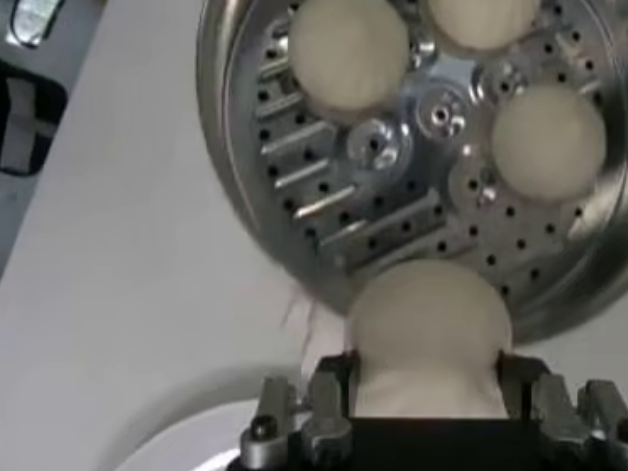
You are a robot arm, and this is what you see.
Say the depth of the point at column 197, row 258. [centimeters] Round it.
50cm.

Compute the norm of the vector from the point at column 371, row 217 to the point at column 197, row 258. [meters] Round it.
0.20m.

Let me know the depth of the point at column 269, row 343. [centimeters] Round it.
50cm.

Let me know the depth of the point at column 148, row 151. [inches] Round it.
20in.

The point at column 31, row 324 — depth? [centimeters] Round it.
50cm.

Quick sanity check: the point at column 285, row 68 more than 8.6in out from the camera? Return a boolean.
True

